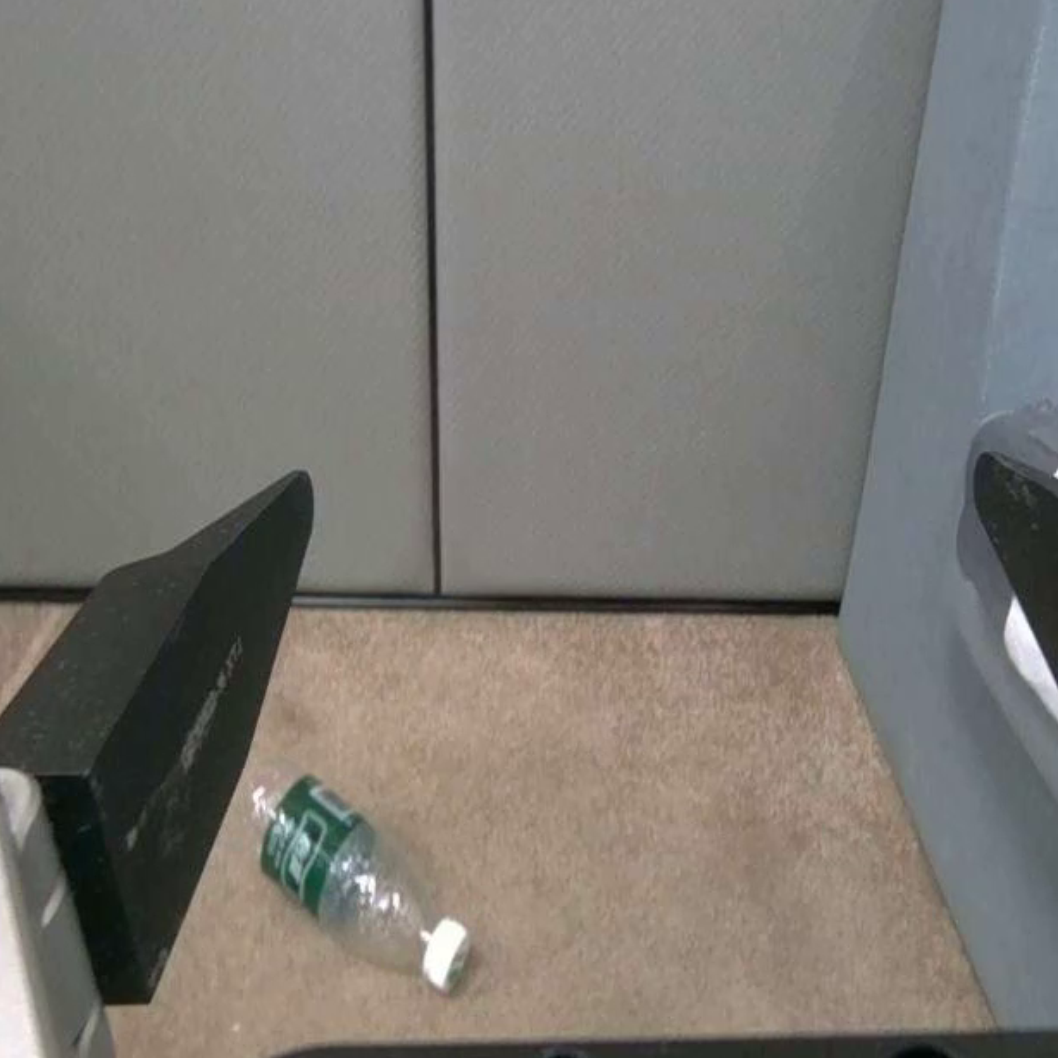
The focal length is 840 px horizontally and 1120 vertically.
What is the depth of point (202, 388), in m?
0.735
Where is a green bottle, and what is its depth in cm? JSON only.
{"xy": [354, 881], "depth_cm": 55.4}
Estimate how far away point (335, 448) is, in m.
0.758
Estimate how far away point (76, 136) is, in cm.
65.2
